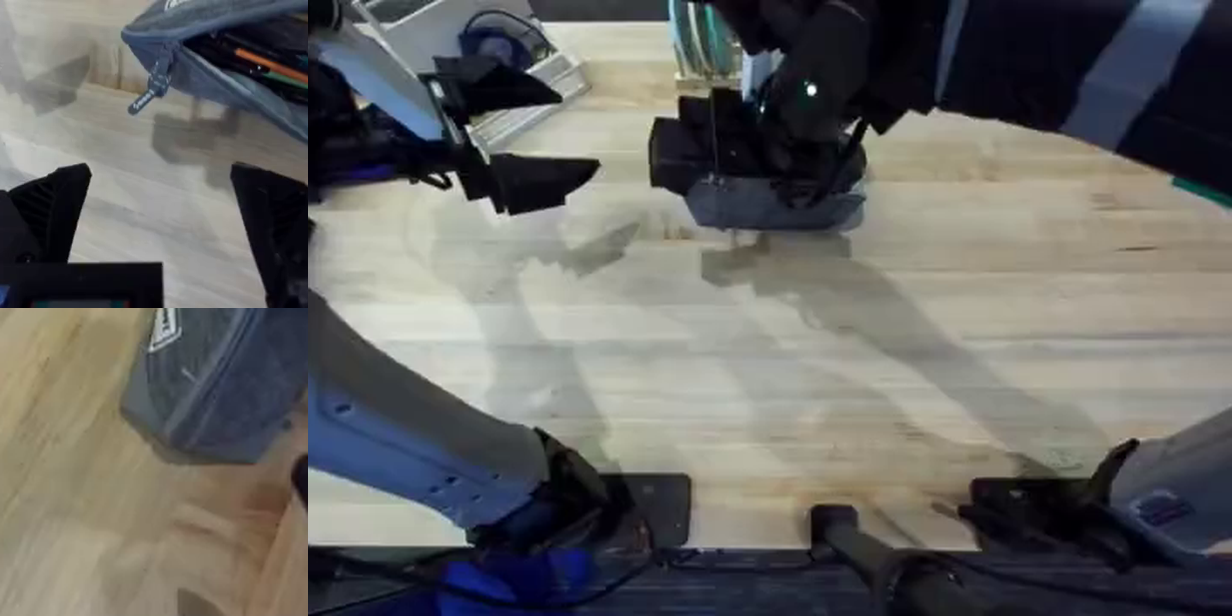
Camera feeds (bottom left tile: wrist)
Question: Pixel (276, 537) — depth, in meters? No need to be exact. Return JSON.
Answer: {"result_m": 0.36}

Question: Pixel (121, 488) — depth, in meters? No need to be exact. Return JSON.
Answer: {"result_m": 0.36}

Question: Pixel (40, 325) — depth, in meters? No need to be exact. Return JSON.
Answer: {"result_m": 0.40}

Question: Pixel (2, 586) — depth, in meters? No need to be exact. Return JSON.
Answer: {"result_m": 0.32}

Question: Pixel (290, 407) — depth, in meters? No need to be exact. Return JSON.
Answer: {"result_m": 0.37}

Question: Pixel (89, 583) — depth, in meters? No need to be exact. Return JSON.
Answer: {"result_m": 0.33}

